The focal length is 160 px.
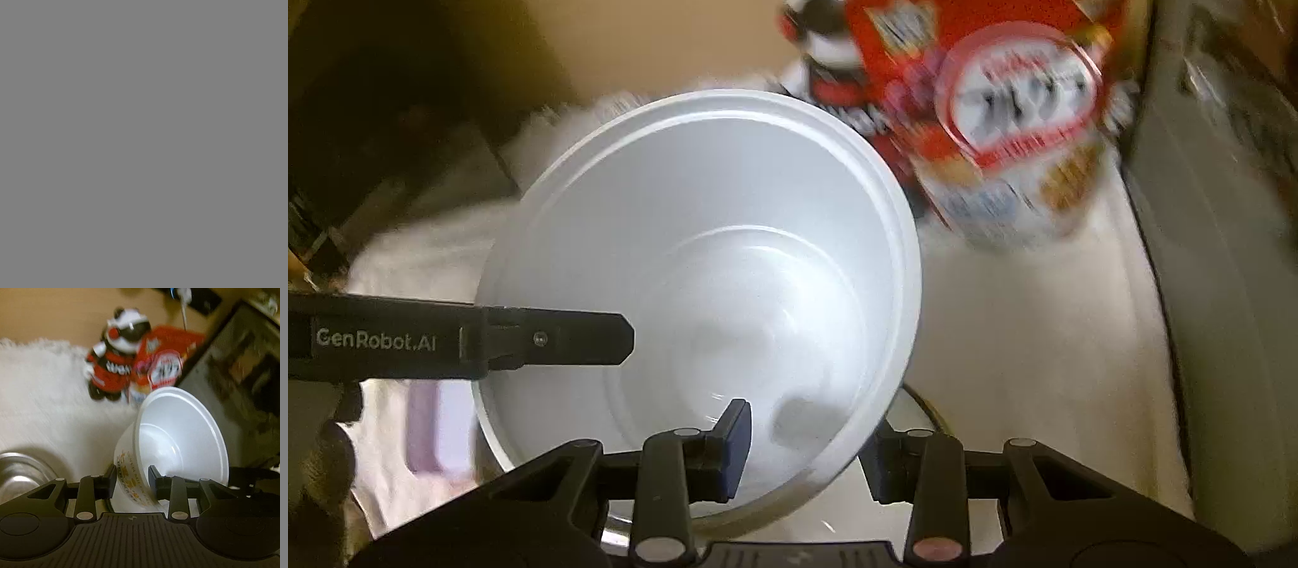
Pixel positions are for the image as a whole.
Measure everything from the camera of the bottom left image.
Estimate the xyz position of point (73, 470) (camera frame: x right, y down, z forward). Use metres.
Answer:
(-0.130, 0.084, 0.293)

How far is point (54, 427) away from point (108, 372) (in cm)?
16.9

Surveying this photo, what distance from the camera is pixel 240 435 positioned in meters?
0.336

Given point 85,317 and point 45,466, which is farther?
point 85,317

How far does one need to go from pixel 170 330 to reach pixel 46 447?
1.137ft

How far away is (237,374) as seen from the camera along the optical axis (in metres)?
0.336

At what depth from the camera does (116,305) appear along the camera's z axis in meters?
0.301

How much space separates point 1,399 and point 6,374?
0.059 m

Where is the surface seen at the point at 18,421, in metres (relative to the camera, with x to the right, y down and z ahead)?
(-0.266, -0.013, 0.281)

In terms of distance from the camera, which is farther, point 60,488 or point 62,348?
point 62,348

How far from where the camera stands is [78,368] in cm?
39.1

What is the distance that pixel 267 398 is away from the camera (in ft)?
0.887

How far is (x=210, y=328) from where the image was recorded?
416 mm

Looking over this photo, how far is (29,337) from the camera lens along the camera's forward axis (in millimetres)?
284

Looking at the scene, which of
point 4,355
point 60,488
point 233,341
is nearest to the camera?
point 60,488

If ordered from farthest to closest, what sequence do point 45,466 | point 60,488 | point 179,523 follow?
point 45,466, point 60,488, point 179,523

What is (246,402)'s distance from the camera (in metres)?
0.321

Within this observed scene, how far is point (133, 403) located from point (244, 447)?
306mm

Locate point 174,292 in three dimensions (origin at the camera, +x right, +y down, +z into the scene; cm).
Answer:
(8.3, -30.7, 26.5)

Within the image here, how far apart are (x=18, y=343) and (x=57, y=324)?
112 millimetres

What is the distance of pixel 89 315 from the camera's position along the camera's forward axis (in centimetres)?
30.5

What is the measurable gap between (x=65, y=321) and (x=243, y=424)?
19.42 inches

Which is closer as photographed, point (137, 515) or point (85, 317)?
point (137, 515)
